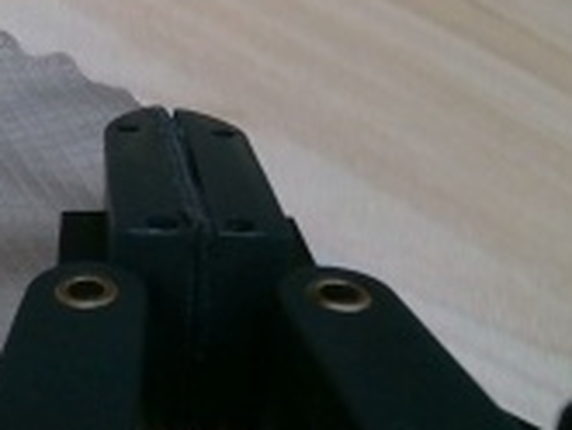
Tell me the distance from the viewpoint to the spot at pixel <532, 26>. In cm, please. about 21.8 cm
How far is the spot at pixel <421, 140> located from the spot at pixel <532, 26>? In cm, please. about 5.2 cm
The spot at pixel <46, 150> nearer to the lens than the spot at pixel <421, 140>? yes
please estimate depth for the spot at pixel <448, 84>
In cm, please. about 20.3 cm
